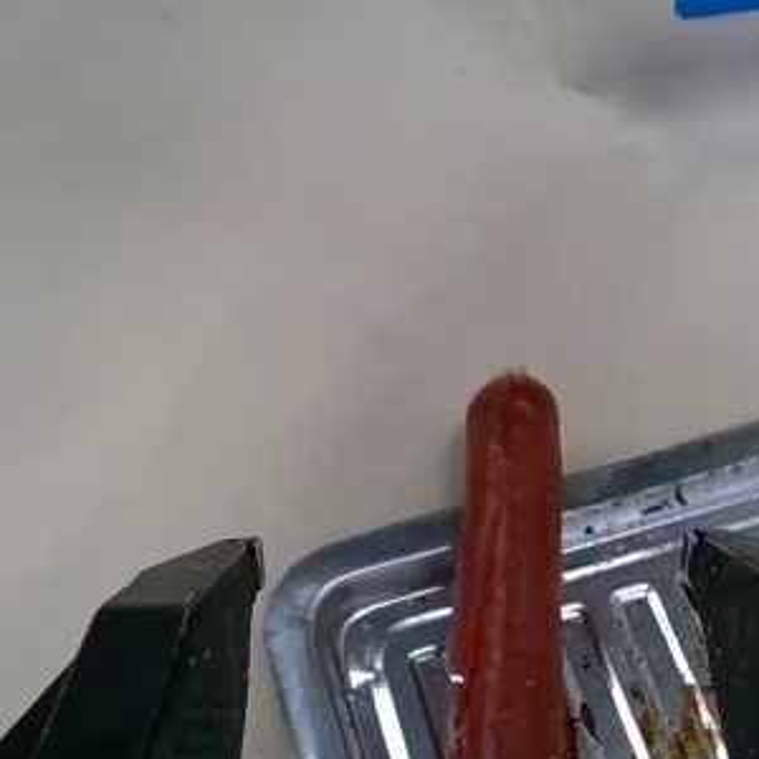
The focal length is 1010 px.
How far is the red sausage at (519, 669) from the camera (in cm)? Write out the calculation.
Physical size ≈ 1.5 cm
Edges: (459, 669), (560, 669)
Size in pixels = 560 − 459 = 101 px
Depth = focal length × physical size ÷ size in pixels = 1010 × 1.5 ÷ 101 = 15.0 cm
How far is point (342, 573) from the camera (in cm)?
16.5
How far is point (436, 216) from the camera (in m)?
0.221
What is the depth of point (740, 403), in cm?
19.0
